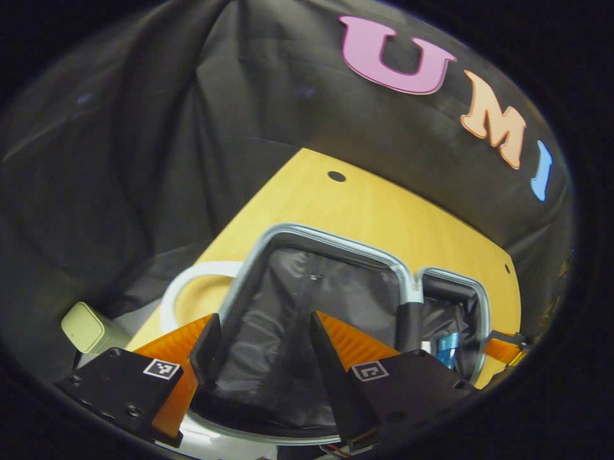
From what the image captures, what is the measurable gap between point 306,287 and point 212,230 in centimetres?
70.5

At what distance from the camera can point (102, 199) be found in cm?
31.5

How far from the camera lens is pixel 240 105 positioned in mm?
496

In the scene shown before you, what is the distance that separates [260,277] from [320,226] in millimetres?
186

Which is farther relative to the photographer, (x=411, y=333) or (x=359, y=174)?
(x=359, y=174)

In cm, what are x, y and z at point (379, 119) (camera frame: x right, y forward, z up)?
(22.0, 47.2, 34.7)

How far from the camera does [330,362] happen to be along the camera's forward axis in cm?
8.1

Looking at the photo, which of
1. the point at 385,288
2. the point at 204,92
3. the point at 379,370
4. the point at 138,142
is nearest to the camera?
the point at 379,370

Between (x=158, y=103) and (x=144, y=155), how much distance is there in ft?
0.572

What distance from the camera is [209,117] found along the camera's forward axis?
19.57 inches

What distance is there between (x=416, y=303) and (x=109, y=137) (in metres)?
0.680

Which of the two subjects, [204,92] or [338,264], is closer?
[338,264]

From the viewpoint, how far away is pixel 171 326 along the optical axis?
149mm

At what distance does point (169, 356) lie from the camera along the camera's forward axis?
0.063 meters

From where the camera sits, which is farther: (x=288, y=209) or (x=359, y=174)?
(x=359, y=174)

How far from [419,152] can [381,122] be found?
0.497 ft

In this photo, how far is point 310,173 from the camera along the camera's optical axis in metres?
0.512

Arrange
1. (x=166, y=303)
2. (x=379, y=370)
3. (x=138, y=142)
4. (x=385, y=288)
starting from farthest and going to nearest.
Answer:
(x=138, y=142) > (x=385, y=288) > (x=166, y=303) > (x=379, y=370)

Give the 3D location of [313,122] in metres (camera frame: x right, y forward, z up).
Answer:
(0.033, 0.527, 0.358)

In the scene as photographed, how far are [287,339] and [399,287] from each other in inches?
6.76

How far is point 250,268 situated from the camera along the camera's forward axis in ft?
0.689

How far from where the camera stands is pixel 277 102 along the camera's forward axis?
0.489 m

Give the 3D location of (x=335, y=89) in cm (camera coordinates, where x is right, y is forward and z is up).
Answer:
(10.1, 43.1, 43.0)
